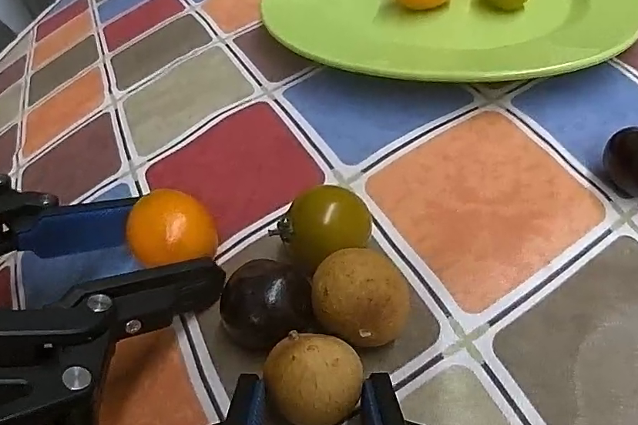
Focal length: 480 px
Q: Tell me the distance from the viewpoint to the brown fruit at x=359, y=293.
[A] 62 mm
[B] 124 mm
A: B
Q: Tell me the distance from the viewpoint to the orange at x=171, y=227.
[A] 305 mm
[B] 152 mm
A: B
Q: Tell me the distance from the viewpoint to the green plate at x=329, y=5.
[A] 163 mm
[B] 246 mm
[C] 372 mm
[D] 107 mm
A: B
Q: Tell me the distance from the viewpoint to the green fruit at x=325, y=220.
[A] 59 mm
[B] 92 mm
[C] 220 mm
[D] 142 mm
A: D
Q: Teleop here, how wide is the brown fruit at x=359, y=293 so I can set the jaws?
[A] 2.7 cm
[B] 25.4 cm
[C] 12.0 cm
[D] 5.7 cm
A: A
